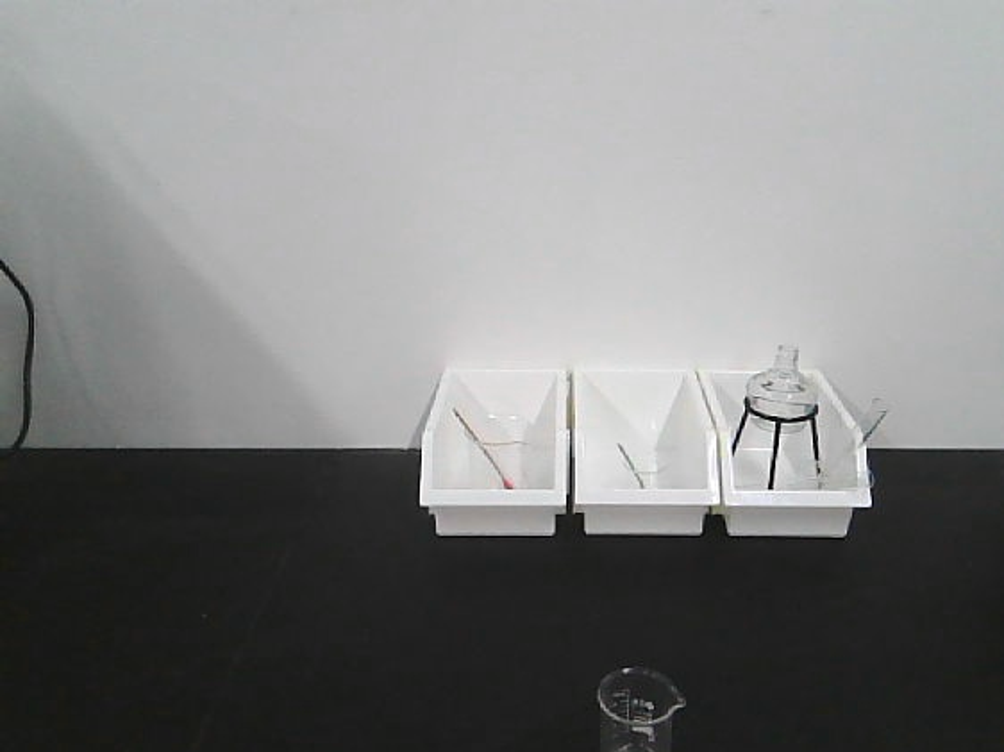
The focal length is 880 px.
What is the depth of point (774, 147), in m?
1.002
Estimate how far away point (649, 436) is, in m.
1.131
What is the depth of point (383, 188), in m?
1.017
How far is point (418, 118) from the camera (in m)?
0.986
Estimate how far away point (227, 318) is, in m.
1.086
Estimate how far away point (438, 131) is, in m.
0.989
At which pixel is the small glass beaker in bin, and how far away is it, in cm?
(499, 431), 111.7 cm
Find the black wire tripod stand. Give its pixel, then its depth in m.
(808, 417), 1.050 m
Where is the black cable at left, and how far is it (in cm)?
(29, 334), 107.6 cm
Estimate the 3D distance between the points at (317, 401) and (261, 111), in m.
0.348
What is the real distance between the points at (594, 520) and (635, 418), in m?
0.209
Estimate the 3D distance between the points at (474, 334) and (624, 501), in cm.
30.7
